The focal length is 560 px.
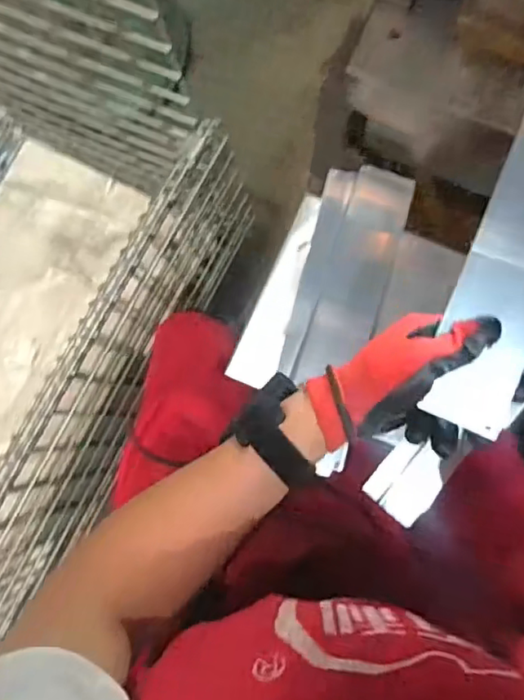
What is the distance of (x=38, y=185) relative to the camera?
3.533 feet

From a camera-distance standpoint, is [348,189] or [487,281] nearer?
[487,281]

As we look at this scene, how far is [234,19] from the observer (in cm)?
120.8

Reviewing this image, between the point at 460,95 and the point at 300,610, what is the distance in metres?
0.429

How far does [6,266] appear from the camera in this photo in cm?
107.1

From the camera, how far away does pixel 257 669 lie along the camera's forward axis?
268mm

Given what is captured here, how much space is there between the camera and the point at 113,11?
0.546 m

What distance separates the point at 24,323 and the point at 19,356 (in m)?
0.060

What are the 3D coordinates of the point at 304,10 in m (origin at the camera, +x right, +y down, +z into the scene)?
(0.096, -0.752, 1.177)

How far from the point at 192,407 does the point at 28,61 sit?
536 millimetres

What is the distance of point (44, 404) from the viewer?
0.699 m

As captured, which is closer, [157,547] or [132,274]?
[157,547]

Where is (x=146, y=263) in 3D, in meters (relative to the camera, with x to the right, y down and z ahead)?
(-0.152, -0.122, 0.765)

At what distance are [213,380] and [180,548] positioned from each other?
0.297 meters

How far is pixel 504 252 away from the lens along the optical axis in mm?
377

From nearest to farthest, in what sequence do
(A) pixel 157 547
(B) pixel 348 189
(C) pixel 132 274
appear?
(A) pixel 157 547 → (B) pixel 348 189 → (C) pixel 132 274

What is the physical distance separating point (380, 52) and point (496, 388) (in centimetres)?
32.7

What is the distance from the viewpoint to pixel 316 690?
260mm

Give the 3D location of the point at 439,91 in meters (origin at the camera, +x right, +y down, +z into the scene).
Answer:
(0.160, -0.233, 0.474)

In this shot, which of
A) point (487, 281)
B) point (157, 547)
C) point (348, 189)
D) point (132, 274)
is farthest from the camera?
point (132, 274)

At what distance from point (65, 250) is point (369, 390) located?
2.814 feet

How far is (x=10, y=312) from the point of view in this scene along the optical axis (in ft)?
3.507

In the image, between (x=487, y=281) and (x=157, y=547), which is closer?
(x=157, y=547)
